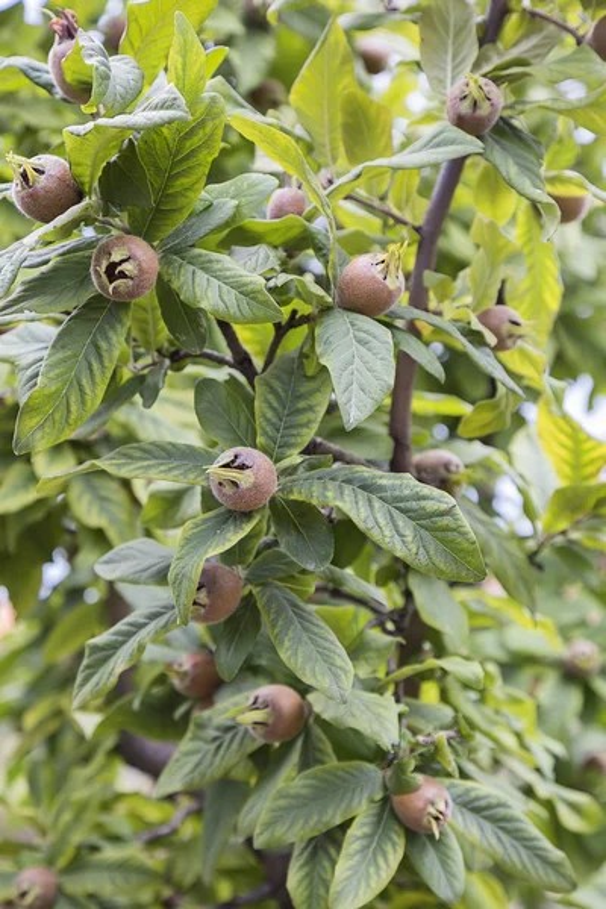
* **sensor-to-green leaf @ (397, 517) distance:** 665 mm
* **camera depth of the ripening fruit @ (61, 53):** 717 mm
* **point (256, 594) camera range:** 731 mm
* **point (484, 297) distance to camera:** 810 mm
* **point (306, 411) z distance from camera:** 717 mm
